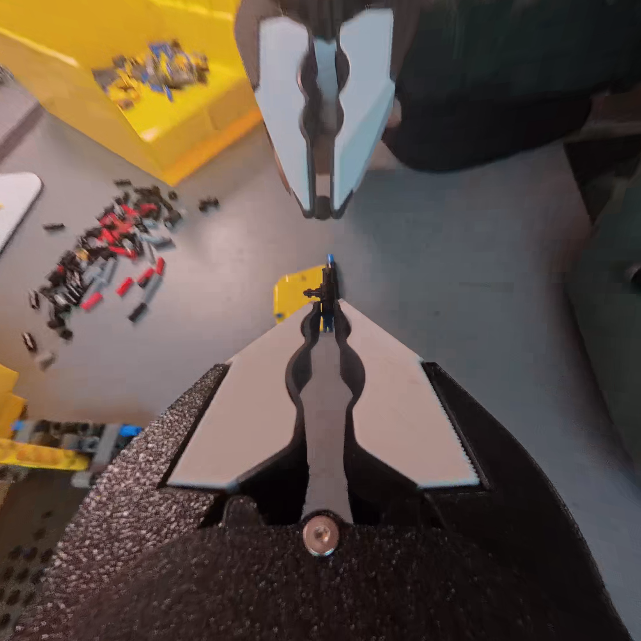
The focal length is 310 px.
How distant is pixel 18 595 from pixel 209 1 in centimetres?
53.2

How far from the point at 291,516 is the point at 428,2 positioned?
0.340 meters

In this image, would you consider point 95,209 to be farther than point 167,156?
Yes

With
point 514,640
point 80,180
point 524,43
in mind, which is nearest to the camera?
point 514,640

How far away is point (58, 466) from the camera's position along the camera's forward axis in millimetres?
149

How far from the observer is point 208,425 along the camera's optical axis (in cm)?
7.5

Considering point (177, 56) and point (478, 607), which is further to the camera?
point (177, 56)

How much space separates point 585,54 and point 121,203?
1.343ft

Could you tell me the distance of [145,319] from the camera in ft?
0.788

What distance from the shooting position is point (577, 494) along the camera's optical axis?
14.9 centimetres

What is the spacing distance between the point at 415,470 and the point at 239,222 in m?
0.262

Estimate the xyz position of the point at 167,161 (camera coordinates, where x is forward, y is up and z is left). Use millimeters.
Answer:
(283, 136, 131)

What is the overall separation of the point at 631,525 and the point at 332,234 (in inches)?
9.78

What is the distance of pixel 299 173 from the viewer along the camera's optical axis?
0.143m

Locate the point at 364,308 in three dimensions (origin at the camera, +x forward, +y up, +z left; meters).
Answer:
(0.221, 0.008, -0.032)

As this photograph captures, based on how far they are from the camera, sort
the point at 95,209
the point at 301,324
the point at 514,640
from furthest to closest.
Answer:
the point at 95,209, the point at 301,324, the point at 514,640

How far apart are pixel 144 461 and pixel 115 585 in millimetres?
24

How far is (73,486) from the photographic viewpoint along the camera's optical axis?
15.9 cm

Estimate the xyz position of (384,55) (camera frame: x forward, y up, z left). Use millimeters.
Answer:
(150, 121, -30)

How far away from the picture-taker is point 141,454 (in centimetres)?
6.9

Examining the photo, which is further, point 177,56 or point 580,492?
point 177,56

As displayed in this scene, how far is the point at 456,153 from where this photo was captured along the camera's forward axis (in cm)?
27.1

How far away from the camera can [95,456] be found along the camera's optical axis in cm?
16.4
